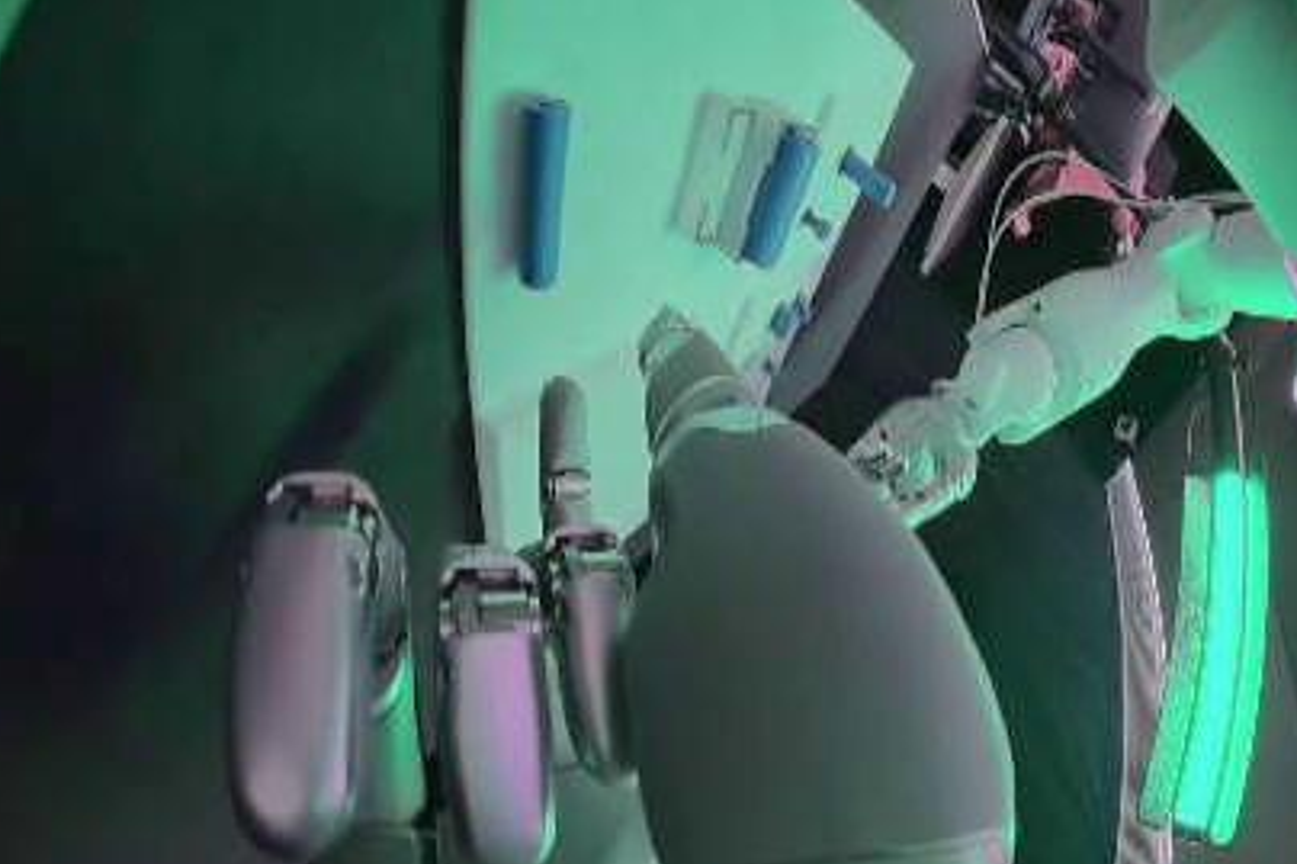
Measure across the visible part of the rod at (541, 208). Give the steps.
Real size: about 4.8 cm
Endpoints: (538, 287), (546, 98)
Size in pixels = sqrt((546 - 538)^2 + (287 - 98)^2) = 189 px
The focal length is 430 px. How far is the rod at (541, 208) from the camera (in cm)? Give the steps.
Distance = focal length * real size / size in pixels = 430 * 4.8 / 189 = 10.9 cm
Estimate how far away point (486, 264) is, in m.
0.13
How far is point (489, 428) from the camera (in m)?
0.18
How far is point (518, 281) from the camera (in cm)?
14.4
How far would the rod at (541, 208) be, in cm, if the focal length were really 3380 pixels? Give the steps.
Distance = focal length * real size / size in pixels = 3380 * 4.8 / 189 = 85.8 cm
